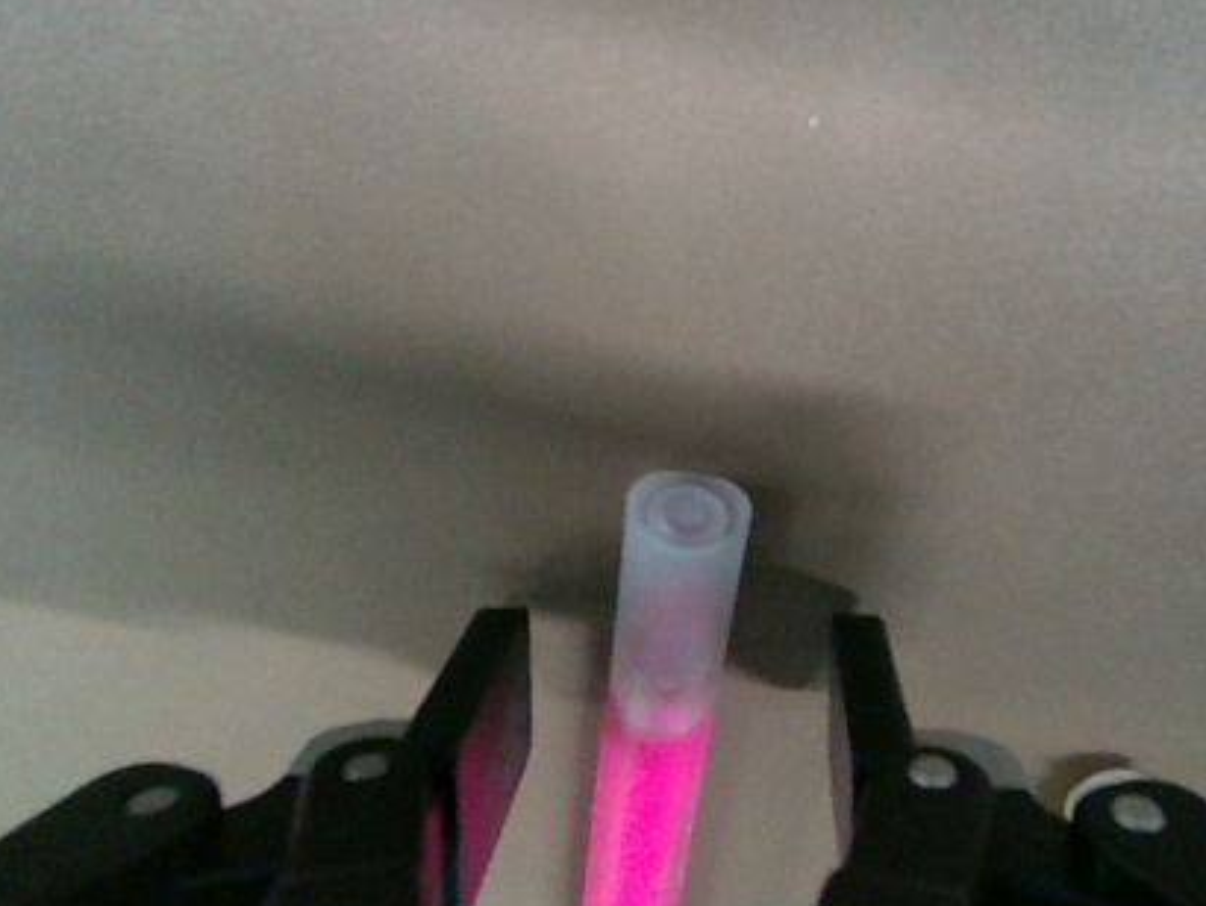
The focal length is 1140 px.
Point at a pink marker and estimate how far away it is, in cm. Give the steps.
Location: (689, 522)
Opposite edges: (605, 725), (710, 737)
Apparent size = √((710 - 605)² + (737 - 725)²) = 106 px
Real size ≈ 1.4 cm
Distance from the camera = focal length × real size / apparent size = 1140 × 1.4 / 106 = 15.1 cm
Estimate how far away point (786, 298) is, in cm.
13.2
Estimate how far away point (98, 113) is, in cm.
12.2
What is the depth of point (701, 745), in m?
0.158
